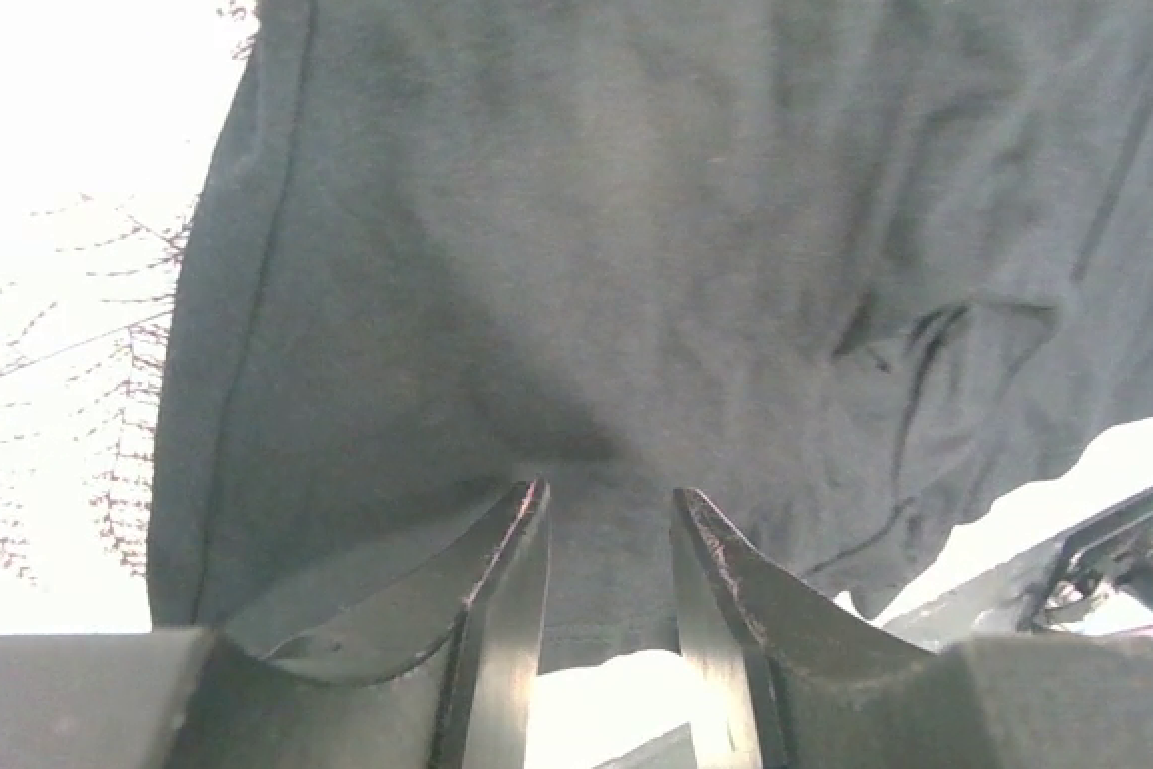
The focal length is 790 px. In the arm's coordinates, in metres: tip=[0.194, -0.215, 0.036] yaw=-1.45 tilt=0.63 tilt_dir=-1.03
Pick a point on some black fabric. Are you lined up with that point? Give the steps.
Black fabric: pixel (811, 221)
Where the gripper would land if it went straight down: (570, 463)
Offset right in the image ≈ 0.056 m
Offset up in the image ≈ 0.040 m
Image right, in the arm's axes = (cos(yaw), sin(yaw)) = (cos(-1.45), sin(-1.45)) = (0.121, -0.993)
Image up, in the arm's axes = (-sin(yaw), cos(yaw)) = (0.993, 0.121)
Move = offset right × image right + offset up × image up = 0.056 × (0.121, -0.993) + 0.040 × (0.993, 0.121) = (0.046, -0.051) m
Goal = tip + move = (0.194, -0.215) + (0.046, -0.051) = (0.240, -0.266) m
Distance to move = √(0.046² + (-0.051)²) = 0.069 m
Lined up (within 0.02 m)? 0.069 ≥ 0.02, so no
